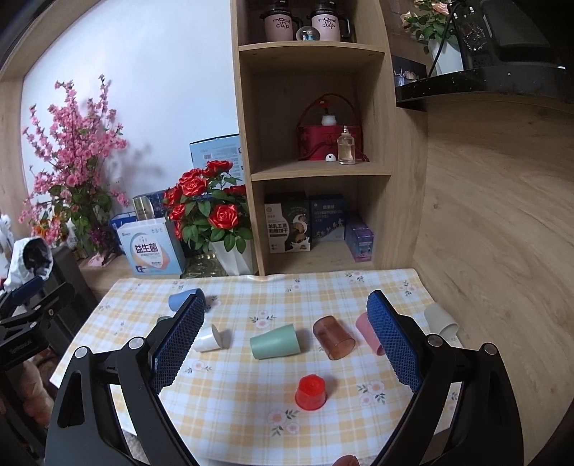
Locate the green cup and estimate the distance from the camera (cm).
(x=274, y=341), 45.4 centimetres
